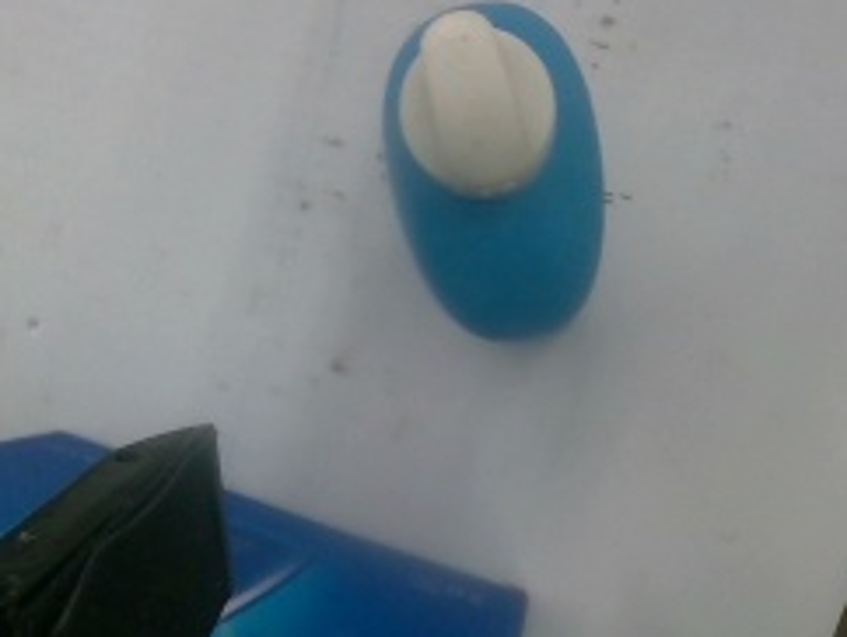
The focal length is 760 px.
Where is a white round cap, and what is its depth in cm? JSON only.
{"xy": [474, 85], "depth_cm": 15.0}
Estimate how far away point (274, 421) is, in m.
0.363
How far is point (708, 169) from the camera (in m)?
0.333
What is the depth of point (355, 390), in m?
0.358
